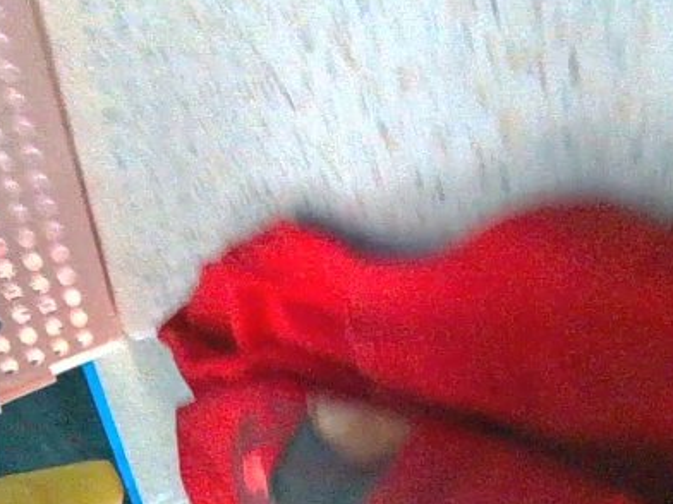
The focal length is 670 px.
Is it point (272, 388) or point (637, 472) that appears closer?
point (637, 472)

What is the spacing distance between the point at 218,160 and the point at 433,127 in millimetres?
118

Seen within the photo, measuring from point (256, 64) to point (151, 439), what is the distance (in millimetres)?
364

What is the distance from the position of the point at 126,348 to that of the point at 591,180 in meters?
0.400

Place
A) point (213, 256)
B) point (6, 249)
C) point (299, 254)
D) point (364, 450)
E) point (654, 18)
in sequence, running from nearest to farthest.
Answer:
point (654, 18) < point (364, 450) < point (299, 254) < point (213, 256) < point (6, 249)

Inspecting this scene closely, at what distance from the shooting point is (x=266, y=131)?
0.719ft

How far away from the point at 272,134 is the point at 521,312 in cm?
11.6

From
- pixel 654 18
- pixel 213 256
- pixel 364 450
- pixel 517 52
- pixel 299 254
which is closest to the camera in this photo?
pixel 654 18

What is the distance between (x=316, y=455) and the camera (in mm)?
166

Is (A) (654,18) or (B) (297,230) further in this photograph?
(B) (297,230)

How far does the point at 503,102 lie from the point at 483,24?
15 millimetres

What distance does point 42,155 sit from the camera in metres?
0.390

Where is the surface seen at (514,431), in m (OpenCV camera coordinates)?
(0.037, 0.037, 0.135)

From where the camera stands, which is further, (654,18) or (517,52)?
(517,52)

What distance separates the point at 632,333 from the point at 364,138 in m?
0.092

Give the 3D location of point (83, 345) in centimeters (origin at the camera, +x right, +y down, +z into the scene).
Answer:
(-16.0, 6.0, 43.5)

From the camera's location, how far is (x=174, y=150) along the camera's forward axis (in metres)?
0.284

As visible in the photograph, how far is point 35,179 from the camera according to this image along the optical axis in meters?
0.391

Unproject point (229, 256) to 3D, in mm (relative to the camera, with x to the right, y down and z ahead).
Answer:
(-35, 2, 229)

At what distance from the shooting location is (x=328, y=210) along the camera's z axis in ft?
0.665

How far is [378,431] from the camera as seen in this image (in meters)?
0.156

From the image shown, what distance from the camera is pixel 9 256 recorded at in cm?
39.4

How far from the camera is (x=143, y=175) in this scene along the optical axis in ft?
1.065
